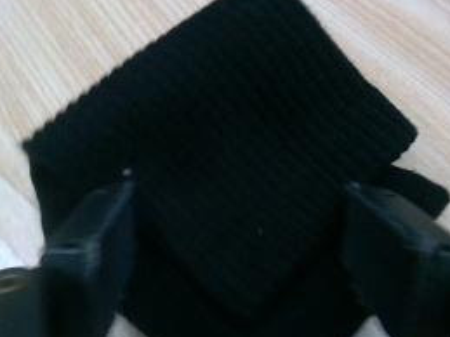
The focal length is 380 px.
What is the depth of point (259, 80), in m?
0.09
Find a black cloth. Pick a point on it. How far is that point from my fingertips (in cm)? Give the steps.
Where the fingertips would meet: pixel (230, 216), depth ≈ 11.2 cm
Black cloth: pixel (240, 120), depth ≈ 9.2 cm
Forward = object depth − fingertip depth = 9.2 − 11.2 = -2.0 cm
Right of the fingertips ≈ 0.1 cm
Down from the fingertips ≈ -2.4 cm
Distance = √(forward² + right² + down²) = √((-2.0)² + 0.1² + (-2.4)²) = 3.1 cm
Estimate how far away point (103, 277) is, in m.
0.07
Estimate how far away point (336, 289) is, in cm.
9.0
